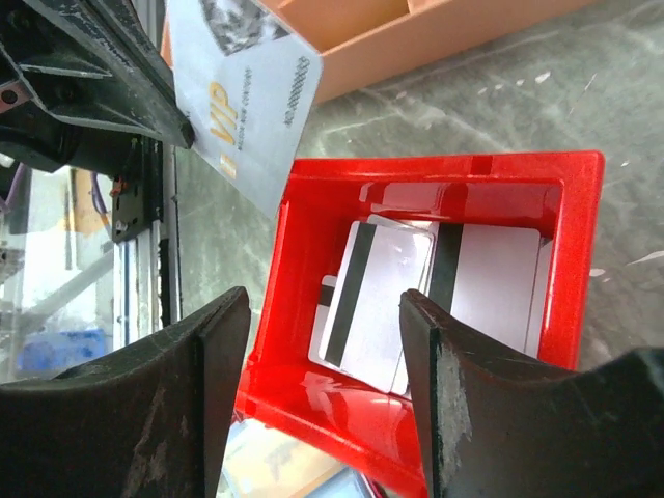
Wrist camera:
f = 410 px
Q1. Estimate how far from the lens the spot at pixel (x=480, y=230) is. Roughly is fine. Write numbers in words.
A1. one hundred ninety-nine millimetres

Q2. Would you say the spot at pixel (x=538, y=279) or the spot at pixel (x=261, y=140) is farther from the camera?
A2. the spot at pixel (x=538, y=279)

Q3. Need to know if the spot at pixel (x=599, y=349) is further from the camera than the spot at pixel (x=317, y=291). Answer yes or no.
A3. no

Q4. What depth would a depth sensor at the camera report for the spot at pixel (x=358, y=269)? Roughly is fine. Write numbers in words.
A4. two hundred forty millimetres

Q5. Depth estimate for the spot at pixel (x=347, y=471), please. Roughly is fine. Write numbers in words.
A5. two hundred thirty-five millimetres

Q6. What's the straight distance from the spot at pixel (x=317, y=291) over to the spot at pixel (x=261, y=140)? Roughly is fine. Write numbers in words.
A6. one hundred forty millimetres

